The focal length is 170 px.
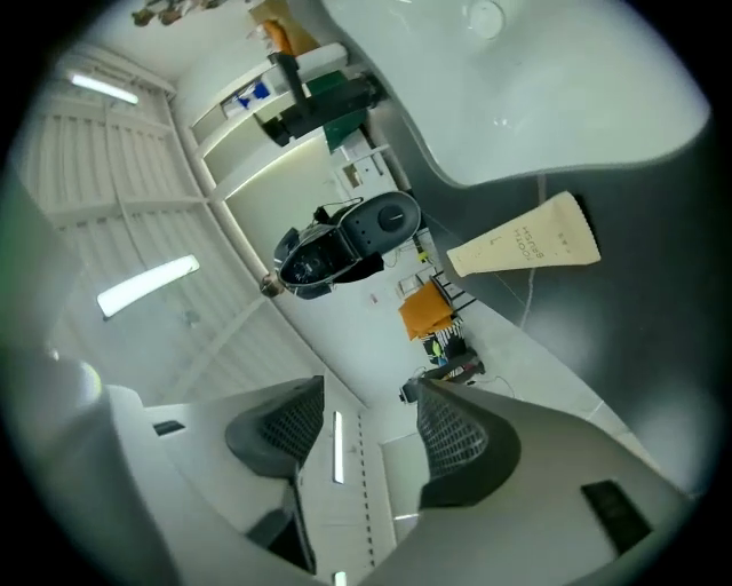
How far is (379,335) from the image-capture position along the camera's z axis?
3.343 m

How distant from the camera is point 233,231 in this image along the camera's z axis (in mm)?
2404

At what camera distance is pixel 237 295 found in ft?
7.598

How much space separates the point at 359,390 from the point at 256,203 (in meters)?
4.485

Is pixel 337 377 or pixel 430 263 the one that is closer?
pixel 430 263

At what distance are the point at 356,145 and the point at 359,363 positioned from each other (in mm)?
3930

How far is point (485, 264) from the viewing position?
8.50 inches

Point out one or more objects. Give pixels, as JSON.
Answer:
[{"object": "tube", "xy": [526, 244]}]

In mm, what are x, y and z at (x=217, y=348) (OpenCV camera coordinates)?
(-1637, 591, 1463)

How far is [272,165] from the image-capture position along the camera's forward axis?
2160 millimetres

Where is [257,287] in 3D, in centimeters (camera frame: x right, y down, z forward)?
(-184.2, -9.7, 255.8)

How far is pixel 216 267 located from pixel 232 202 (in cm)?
117.0

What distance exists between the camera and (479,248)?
0.692 ft

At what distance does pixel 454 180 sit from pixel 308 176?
9.413 ft

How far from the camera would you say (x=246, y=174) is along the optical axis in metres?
2.098

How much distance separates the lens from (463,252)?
255mm

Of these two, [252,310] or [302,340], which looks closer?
[252,310]

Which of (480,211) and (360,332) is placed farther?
(360,332)
